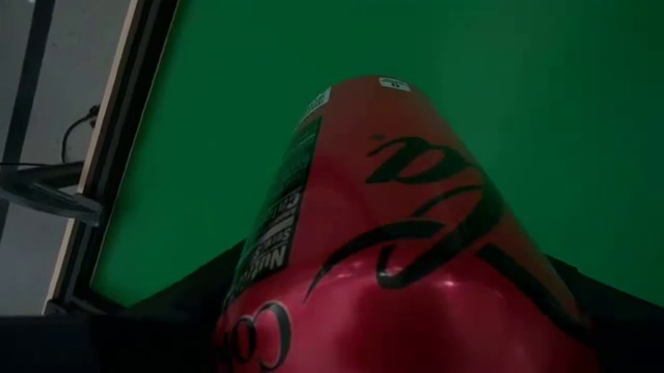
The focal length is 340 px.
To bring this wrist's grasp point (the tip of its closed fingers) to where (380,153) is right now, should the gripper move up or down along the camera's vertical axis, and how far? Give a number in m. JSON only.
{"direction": "up", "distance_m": 0.027}

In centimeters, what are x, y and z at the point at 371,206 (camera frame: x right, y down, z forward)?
(0.7, 0.3, 6.2)

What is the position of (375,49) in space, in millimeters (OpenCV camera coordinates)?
(33, -116, 276)

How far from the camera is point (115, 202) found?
333 mm

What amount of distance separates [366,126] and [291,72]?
0.724 feet

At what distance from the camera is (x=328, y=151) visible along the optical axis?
3.29 inches

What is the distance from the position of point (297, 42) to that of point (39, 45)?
1477mm

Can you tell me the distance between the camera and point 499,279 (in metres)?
0.05

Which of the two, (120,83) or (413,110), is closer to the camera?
(413,110)

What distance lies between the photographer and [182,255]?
33.5 centimetres

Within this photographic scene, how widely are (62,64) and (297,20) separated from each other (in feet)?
4.60

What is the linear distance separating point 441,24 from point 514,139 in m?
0.11

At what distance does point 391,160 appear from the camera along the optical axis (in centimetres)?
7.5

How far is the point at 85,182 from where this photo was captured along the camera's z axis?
313mm

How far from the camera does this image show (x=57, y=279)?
1.106ft

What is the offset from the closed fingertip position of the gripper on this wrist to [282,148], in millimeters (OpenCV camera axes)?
(-56, -56, 191)

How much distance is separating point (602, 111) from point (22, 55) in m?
1.75

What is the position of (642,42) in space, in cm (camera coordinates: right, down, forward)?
(23.0, -11.0, 24.9)

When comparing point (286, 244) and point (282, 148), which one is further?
point (282, 148)

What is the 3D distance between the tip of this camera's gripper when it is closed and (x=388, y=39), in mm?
218

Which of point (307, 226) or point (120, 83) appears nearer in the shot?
point (307, 226)

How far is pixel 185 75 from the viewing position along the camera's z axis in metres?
0.30

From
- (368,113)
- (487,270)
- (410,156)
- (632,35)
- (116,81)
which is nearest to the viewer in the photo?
(487,270)

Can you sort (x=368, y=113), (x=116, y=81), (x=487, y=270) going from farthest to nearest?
1. (x=116, y=81)
2. (x=368, y=113)
3. (x=487, y=270)

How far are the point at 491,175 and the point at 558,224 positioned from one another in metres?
0.07

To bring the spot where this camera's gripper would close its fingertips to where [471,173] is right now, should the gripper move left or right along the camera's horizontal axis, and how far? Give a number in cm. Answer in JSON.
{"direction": "right", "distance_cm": 2.1}

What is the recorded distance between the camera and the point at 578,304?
0.06m
